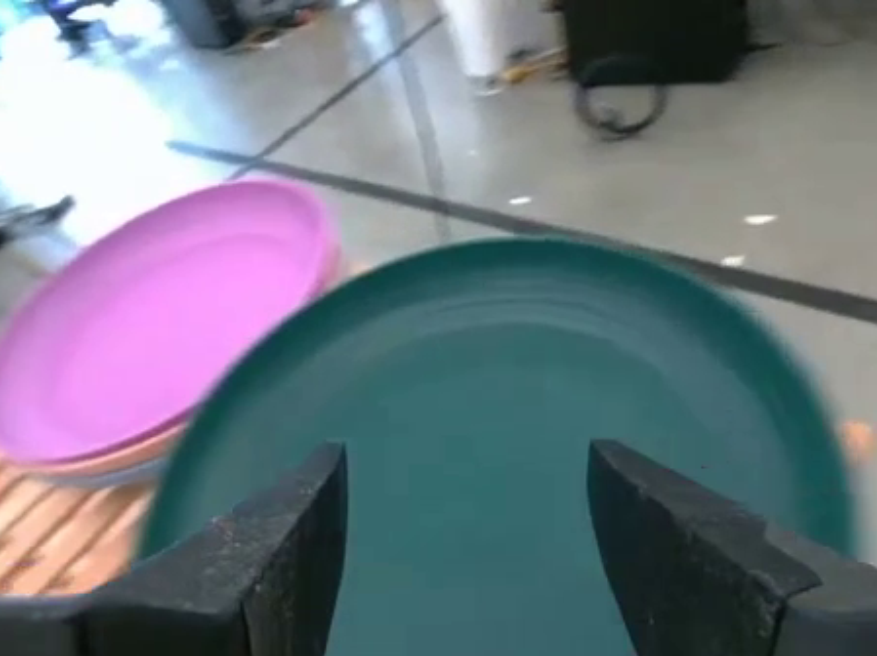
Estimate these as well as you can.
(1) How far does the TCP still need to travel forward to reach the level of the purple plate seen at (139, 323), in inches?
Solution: Something like 9.3 inches.
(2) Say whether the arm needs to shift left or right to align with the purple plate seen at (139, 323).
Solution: Should be left.
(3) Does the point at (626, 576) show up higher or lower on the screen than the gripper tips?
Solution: In the shot, the point at (626, 576) appears lower than the gripper tips.
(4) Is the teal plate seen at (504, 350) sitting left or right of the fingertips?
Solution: Looks like right.
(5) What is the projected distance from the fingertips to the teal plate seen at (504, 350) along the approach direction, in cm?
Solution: Around 13.2 centimetres to go.
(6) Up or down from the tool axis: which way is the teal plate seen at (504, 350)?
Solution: To aim directly at the teal plate seen at (504, 350), the end effector must shift, in its own frame, down.
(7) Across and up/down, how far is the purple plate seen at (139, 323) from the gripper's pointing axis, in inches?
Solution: It's 6.5 inches to the left and 1.9 inches down in the gripper's frame.
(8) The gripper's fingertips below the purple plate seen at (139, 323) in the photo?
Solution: Yes.
